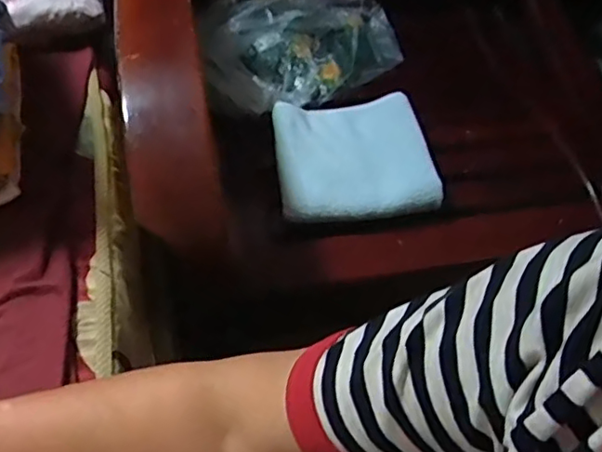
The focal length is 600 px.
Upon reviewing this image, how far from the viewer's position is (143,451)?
367 millimetres

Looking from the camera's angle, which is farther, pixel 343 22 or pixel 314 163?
pixel 343 22

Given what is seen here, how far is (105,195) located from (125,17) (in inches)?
7.07

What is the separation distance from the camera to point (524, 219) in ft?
2.378

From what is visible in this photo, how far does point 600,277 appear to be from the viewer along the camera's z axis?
0.234m

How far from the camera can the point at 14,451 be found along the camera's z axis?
0.358 m

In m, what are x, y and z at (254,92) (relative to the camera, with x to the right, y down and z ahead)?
(-0.061, -0.172, 0.782)

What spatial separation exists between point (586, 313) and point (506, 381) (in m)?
0.043

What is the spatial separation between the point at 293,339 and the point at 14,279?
29.9 centimetres

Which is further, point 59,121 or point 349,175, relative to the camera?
point 349,175

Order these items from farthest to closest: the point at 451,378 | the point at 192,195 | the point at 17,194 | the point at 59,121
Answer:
the point at 59,121 → the point at 17,194 → the point at 192,195 → the point at 451,378

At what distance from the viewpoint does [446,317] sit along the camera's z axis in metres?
0.288

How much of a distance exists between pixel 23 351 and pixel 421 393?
0.347 meters

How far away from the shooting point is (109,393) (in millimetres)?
380

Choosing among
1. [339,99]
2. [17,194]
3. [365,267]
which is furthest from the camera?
[339,99]

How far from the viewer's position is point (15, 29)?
26.03 inches

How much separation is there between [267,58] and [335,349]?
2.133ft

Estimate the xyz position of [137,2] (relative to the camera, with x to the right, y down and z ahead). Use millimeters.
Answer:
(-162, -221, 597)

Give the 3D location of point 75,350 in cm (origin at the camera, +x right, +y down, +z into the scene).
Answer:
(-18.7, 10.3, 50.1)

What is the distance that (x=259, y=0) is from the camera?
85.3 cm

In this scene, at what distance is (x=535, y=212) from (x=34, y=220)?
21.85 inches

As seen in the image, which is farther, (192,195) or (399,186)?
(399,186)

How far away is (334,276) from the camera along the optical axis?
681 millimetres
